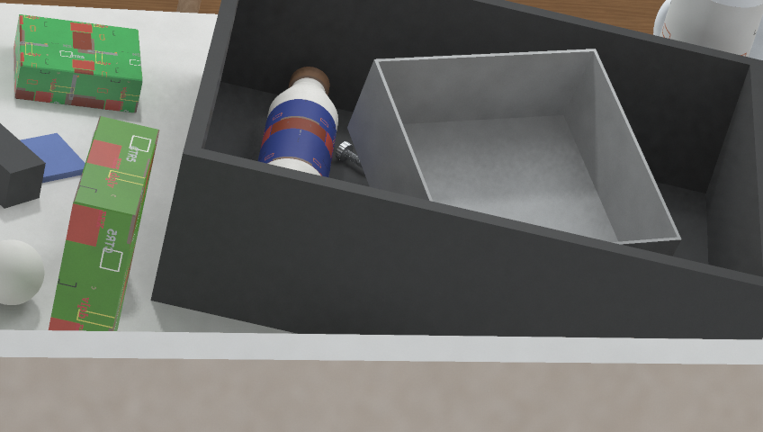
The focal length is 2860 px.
Relative to the box seen at 103,228, the bin seen at 512,143 is further back by 0.40 m.
The estimated depth of the point at 758,214 from the camera is 1.95 m.
Measured from the camera, the closer of the point at 643,18 and the point at 641,163 is the point at 641,163.
The range from the camera to the bolt seen at 347,153 is 2.10 m.
Looking through the camera, the point at 435,123 is about 2.08 m away.
The point at 457,168 sits 2.05 m from the camera.
From the lens, the point at 344,225 is about 1.87 m away.
The real-world distance between the bin seen at 512,143 and the box seen at 103,228 is approximately 0.48 m.
